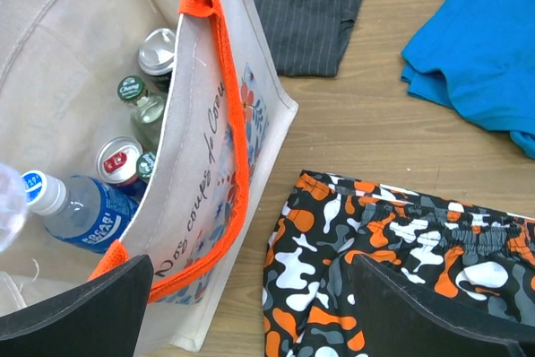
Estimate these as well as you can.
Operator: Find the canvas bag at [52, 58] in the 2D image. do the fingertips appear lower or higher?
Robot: The fingertips are lower in the 2D image.
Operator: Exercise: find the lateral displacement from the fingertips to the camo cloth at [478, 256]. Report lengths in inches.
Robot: I'd say 8.9 inches to the right.
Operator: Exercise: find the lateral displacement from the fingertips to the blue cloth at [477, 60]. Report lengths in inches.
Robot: I'd say 10.5 inches to the right.
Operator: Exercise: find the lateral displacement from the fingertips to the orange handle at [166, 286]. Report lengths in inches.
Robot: I'd say 2.2 inches to the left.
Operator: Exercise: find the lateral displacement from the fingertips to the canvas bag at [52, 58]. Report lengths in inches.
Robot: I'd say 7.0 inches to the left.
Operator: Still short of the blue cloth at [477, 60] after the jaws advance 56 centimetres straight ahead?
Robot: Nope.
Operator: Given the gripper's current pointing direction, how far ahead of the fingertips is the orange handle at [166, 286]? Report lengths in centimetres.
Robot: That'd be 3.3 centimetres.
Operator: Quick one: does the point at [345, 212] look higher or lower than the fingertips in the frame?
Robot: In the frame, the point at [345, 212] appears higher than the fingertips.
